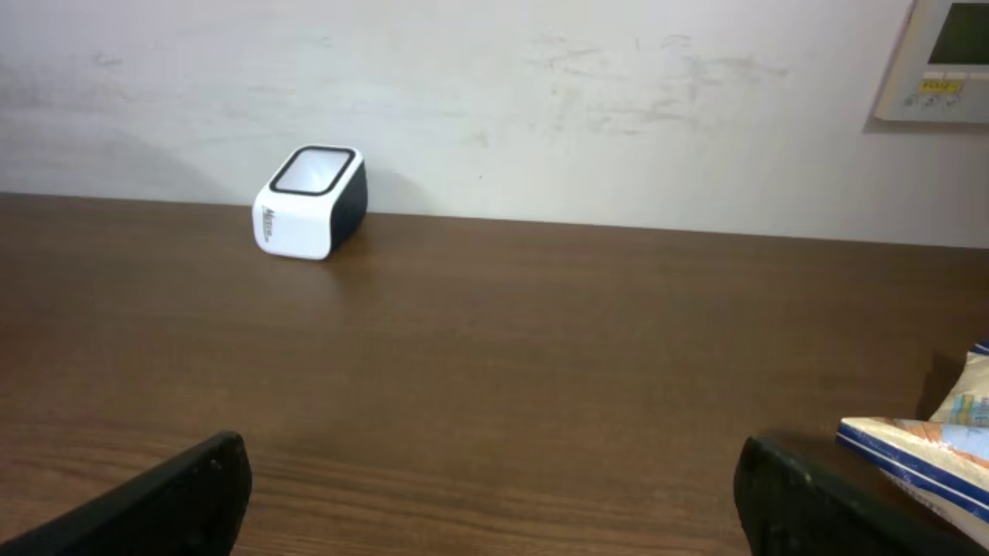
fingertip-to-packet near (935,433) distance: 27.7 cm
